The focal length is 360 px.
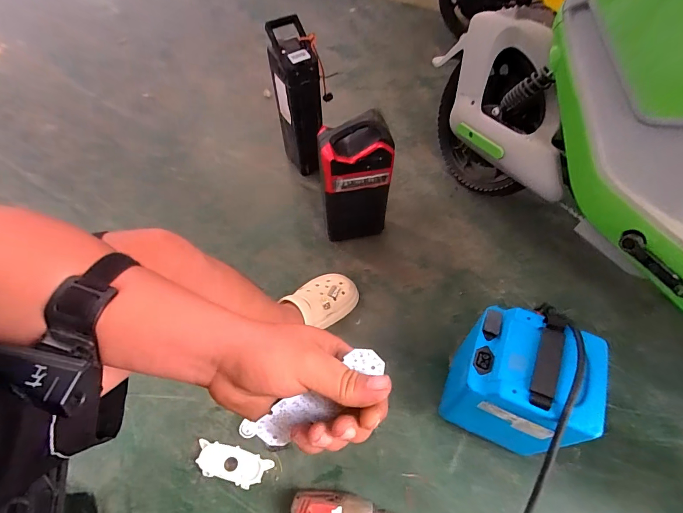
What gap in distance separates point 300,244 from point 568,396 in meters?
0.669

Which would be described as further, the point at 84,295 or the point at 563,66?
the point at 563,66

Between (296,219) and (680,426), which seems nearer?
(680,426)

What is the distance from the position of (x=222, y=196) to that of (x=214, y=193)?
0.032 m

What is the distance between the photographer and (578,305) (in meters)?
0.851

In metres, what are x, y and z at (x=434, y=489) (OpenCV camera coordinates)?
(0.174, 0.435, 0.667)

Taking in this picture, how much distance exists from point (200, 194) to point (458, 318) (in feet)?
2.709

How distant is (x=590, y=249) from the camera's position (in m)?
0.948

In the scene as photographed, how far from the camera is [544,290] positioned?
2.880ft

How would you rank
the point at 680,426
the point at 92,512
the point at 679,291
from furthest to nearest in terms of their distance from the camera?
the point at 680,426
the point at 92,512
the point at 679,291

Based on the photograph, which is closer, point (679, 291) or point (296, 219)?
point (679, 291)

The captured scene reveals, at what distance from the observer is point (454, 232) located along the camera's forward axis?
3.199 feet

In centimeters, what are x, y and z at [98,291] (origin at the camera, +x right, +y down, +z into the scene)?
(-17.4, 2.5, 25.6)

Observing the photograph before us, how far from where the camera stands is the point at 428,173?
1.127 meters

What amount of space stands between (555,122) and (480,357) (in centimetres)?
55.2

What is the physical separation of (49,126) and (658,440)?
6.403 ft

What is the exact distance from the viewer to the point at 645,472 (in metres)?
0.660

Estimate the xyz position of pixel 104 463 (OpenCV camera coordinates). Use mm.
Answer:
(-464, 405, 699)

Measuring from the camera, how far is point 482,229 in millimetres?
974

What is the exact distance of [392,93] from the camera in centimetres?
148.9

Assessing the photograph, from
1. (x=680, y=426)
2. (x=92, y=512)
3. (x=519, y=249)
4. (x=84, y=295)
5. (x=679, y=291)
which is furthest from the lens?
(x=519, y=249)

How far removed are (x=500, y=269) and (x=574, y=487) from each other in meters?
0.472

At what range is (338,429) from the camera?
228mm
